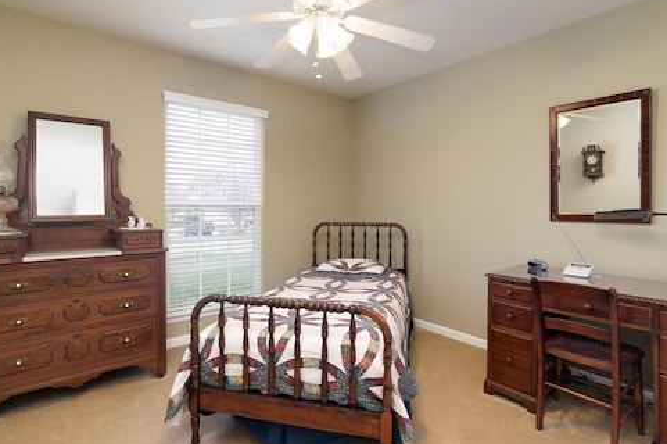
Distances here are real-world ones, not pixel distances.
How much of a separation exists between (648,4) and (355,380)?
300cm

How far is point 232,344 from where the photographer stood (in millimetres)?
1999

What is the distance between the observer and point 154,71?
127 inches

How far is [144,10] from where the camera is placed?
260cm

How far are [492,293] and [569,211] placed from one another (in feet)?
2.98

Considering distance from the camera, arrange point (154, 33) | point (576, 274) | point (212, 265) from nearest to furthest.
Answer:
point (576, 274)
point (154, 33)
point (212, 265)

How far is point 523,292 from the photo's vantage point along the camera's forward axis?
2.45 m

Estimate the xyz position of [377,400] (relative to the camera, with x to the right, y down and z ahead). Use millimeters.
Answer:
(212, 847, 1789)

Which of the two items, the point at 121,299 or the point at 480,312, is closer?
the point at 121,299

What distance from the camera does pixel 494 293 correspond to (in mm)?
2597

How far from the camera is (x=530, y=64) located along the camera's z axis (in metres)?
2.99

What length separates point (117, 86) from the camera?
3053mm

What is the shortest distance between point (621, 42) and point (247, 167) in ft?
10.6

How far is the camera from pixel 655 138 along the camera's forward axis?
2.39 metres

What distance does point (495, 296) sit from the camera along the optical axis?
8.50 ft

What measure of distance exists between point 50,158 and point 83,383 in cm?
162

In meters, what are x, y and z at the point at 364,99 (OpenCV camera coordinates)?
(0.37, -1.51, 4.51)

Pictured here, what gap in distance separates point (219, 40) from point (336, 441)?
119 inches

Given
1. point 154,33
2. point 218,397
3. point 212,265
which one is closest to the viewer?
point 218,397

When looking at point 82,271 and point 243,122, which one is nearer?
point 82,271

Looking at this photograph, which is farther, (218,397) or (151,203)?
(151,203)

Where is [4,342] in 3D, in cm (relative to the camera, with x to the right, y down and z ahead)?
(-200, 73, 231)

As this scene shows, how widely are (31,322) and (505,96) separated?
3.87 m
